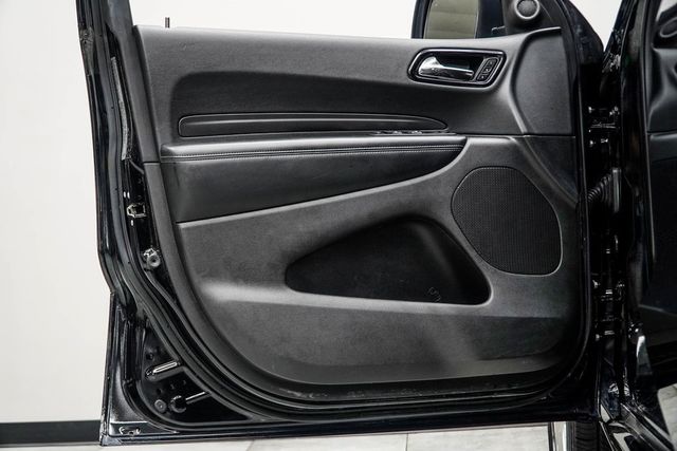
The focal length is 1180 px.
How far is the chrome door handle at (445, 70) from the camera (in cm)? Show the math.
Edges: (418, 66), (474, 73)
True size ≈ 11.7 cm
Apparent size = √((474 − 418)² + (73 − 66)²) = 56 px
Depth = focal length × true size / apparent size = 1180 × 11.7 / 56 = 246.5 cm
